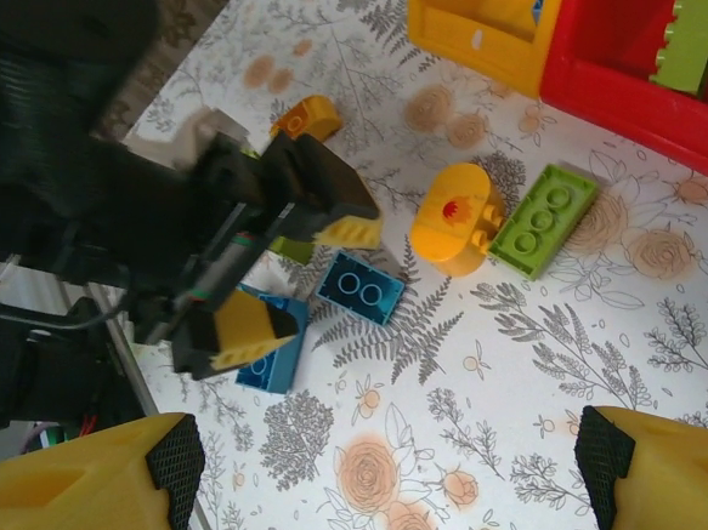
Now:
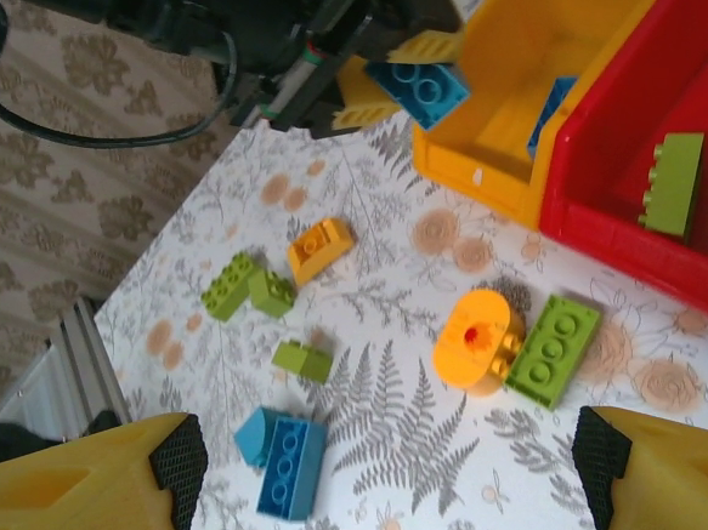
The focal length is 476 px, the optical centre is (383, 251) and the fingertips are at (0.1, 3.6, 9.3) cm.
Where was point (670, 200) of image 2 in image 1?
[687, 56]
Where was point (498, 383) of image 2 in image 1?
[480, 256]
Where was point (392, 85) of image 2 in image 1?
out of view
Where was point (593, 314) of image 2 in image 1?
[589, 186]
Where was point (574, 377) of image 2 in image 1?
[563, 247]
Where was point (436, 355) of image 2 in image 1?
[412, 231]
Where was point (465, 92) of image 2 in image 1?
out of view
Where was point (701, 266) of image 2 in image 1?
out of view
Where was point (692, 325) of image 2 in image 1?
[694, 194]
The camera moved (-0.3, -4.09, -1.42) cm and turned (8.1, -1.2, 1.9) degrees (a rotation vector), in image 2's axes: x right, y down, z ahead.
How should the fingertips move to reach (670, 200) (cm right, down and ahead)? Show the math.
Same point in image 1: (687, 56)
Lens distortion: small
Without the rotation = (687, 56) rotated by (-8.1, 1.2, -1.9) degrees = (681, 119)
Parallax in y = 119 - 200 = -81 px
Pixels from centre = 119 - 251 = -132 px
Depth = (focal length * move down - pixels from centre * move ahead) / parallax = (476 * (-4.09) - (-132) * (-1.42)) / (-81) = (-1946.84 - 187.44) / (-81) = -2134.28 / (-81) = 26.3 cm
Right of the camera ≈ 16.0 cm
Down from the camera ≈ -2.9 cm
Offset = (right, down, depth) - fingertips = (16.0, -2.9, 26.3) - (0.1, 3.6, 9.3) = (15.9, -6.5, 17.0) cm
Between the fingers? no
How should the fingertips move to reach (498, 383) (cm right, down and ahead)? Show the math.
Same point in image 1: (480, 256)
Lens distortion: small
Without the rotation = (480, 256) rotated by (-8.1, 1.2, -1.9) degrees = (493, 321)
Parallax in y = 321 - 383 = -62 px
Pixels from centre = 321 - 251 = 70 px
Depth = (focal length * move down - pixels from centre * move ahead) / parallax = (476 * (-4.09) - 70 * (-1.42)) / (-62) = (-1946.84 - (-99.4)) / (-62) = -1847.44 / (-62) = 29.8 cm
Right of the camera = (x - centre x) * depth / focal length = (498 - 383) * 29.8 / 476 = 7.2 cm
Down from the camera = (y - centre y) * depth / focal length = (383 - 251) * 29.8 / 476 = 8.3 cm
Offset = (right, down, depth) - fingertips = (7.2, 8.3, 29.8) - (0.1, 3.6, 9.3) = (7.1, 4.7, 20.5) cm
Between the fingers? no
